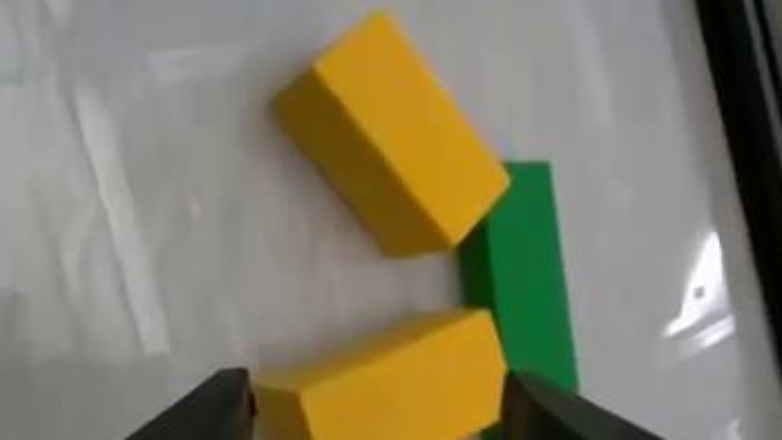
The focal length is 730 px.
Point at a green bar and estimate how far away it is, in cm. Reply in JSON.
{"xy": [526, 300], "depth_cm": 21.6}
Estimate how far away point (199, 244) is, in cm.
19.1
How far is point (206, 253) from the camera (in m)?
0.192
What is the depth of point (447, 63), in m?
0.232
